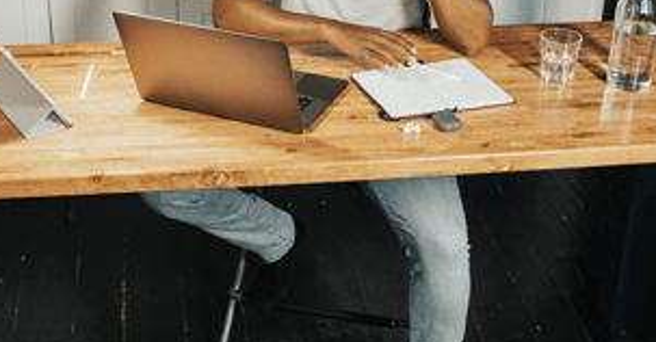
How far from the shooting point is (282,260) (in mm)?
2447

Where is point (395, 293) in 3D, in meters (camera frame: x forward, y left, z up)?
(2.64, -0.17, -0.32)

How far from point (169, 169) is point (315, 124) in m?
0.29

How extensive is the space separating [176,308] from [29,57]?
0.83m

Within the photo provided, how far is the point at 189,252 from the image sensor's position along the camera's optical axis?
2767 mm

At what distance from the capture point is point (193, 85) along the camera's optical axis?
177 centimetres

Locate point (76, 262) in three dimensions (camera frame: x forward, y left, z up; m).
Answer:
(2.72, 0.69, -0.25)

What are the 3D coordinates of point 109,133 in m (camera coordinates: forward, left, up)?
(1.74, 0.39, 0.07)

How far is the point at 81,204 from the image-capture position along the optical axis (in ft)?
9.78

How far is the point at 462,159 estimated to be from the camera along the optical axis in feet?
5.52

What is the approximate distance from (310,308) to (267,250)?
0.19 metres

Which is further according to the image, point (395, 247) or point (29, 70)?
point (395, 247)

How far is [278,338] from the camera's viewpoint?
2457 mm

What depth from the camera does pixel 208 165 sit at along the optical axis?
5.39 feet

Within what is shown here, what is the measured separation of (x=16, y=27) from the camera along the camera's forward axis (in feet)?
10.1

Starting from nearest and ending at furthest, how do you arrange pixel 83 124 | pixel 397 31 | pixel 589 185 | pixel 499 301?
pixel 83 124 → pixel 397 31 → pixel 499 301 → pixel 589 185

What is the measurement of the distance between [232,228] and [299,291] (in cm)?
47

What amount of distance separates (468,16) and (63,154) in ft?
2.89

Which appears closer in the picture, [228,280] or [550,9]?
[228,280]

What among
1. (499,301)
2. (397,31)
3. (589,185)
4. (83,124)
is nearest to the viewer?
(83,124)

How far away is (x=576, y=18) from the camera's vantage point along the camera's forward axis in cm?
340

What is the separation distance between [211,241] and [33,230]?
0.53 metres

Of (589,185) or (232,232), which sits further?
(589,185)
